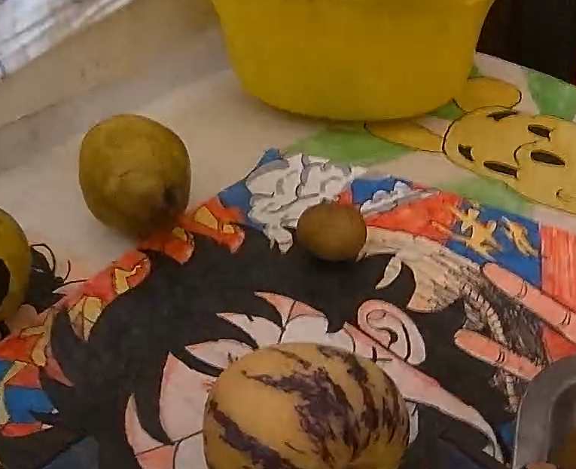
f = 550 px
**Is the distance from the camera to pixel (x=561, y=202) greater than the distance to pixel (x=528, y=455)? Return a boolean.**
true

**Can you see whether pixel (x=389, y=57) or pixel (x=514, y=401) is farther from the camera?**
pixel (x=389, y=57)

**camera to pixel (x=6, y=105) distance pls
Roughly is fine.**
31 cm

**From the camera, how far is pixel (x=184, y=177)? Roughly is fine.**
24 cm

